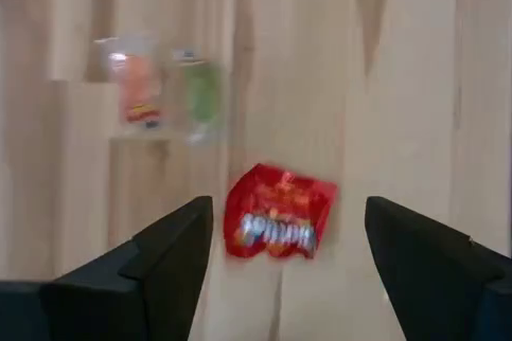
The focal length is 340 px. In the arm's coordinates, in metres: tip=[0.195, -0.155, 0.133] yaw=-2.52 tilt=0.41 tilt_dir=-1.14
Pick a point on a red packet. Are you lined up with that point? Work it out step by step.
Red packet: at (277, 214)
Where the gripper would land: (262, 189)
Offset right in the picture ≈ 0.011 m
Offset up in the picture ≈ -0.018 m
Picture right, in the arm's axes = (cos(yaw), sin(yaw)) = (cos(-2.52), sin(-2.52)) = (-0.813, -0.582)
Picture up, in the arm's axes = (-sin(yaw), cos(yaw)) = (0.582, -0.813)
Move = offset right * picture right + offset up * picture up = 0.011 * (-0.813, -0.582) + (-0.018) * (0.582, -0.813) = (-0.019, 0.008) m
Target = tip + move = (0.195, -0.155) + (-0.019, 0.008) = (0.176, -0.147) m
Distance to move = sqrt((-0.019)^2 + 0.008^2) = 0.021 m
Lined up (within 0.02 m)? 0.021 >= 0.02, so no
